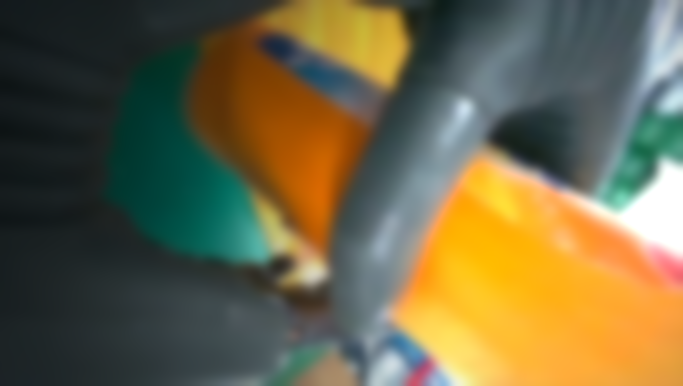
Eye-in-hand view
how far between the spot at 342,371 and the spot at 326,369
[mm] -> 37
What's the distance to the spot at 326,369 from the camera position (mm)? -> 783
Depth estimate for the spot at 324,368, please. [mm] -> 784
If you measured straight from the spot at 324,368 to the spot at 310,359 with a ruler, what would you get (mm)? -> 45
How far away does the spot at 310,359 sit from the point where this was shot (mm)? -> 766
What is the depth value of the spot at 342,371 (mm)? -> 787
